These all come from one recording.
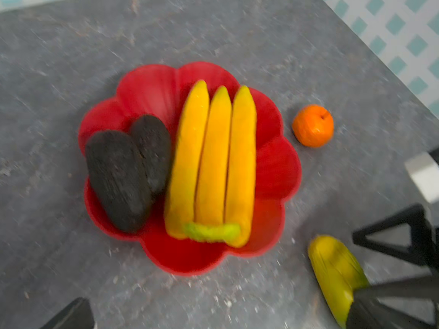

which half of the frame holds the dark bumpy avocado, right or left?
left
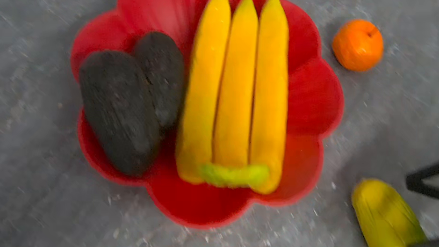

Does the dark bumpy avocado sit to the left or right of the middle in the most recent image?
left
